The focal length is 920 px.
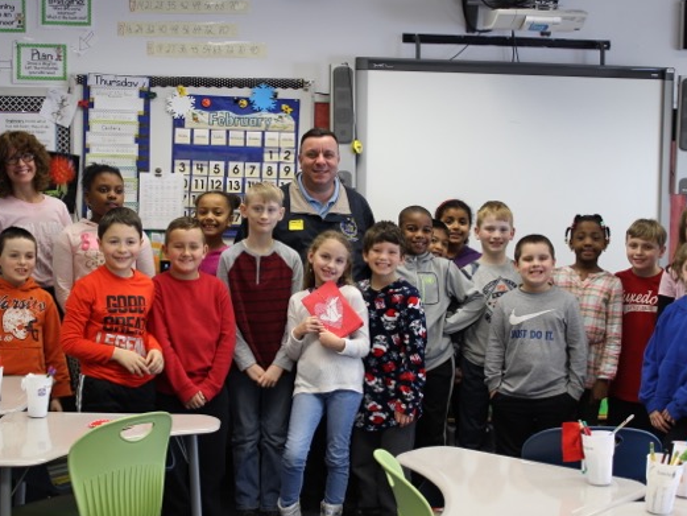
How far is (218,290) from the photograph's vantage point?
366 cm

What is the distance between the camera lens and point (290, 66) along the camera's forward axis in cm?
542

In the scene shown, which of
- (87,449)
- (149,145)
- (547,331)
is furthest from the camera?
(149,145)

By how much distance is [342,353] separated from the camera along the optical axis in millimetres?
3580

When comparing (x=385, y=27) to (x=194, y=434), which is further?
(x=385, y=27)

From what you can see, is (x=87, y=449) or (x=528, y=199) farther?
(x=528, y=199)

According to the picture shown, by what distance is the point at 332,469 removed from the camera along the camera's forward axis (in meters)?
3.67

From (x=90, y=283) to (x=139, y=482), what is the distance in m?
1.00

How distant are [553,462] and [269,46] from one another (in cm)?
332

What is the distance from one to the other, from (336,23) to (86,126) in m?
1.59

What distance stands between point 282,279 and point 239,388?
0.49 m

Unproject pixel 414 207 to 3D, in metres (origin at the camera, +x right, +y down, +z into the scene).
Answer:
(0.31, -0.22, 4.00)

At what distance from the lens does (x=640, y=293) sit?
407 cm

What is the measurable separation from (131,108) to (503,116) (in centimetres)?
222

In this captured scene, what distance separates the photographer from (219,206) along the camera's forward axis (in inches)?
166

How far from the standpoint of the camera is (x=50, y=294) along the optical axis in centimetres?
391

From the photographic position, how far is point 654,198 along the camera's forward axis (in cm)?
572

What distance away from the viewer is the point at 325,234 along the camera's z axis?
3.72 m

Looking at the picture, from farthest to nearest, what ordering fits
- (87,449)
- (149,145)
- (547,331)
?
1. (149,145)
2. (547,331)
3. (87,449)

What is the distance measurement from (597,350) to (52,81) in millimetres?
3366

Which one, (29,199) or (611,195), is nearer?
(29,199)

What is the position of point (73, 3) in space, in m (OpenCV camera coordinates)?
(-1.57, -1.48, 5.29)

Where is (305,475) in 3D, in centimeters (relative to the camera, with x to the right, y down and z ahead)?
(-18, 99, 419)
